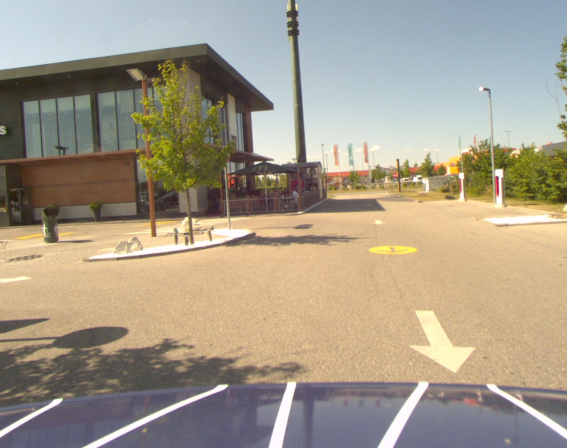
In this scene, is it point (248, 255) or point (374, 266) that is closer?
point (374, 266)

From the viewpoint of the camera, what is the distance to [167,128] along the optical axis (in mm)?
10184

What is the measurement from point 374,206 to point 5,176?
75.1 feet

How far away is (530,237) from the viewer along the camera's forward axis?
10.3 meters

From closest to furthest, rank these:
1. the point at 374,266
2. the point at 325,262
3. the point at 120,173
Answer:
the point at 374,266, the point at 325,262, the point at 120,173

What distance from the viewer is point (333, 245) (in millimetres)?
10391

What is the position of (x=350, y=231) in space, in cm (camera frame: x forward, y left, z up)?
(1317, -228, -22)

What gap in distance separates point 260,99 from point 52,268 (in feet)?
79.3

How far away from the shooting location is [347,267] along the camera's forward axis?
7803 millimetres

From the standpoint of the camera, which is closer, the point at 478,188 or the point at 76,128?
the point at 76,128

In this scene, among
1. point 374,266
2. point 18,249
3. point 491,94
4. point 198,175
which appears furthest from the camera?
point 491,94

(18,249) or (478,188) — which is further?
(478,188)

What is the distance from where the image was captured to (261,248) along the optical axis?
10399 millimetres

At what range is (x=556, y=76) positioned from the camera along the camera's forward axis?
12.5 metres

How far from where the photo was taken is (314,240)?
11444 millimetres

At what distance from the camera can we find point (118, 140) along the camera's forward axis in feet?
77.1

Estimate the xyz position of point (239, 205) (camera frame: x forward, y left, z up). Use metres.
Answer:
(22.48, 2.48, 1.11)

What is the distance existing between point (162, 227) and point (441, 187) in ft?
126

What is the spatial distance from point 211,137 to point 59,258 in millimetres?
6001

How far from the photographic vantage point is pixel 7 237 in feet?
64.5

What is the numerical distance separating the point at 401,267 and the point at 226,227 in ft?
34.0

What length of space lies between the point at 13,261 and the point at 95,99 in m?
14.8

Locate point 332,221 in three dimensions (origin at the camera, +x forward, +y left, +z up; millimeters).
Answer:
(16834, -2148, 140)
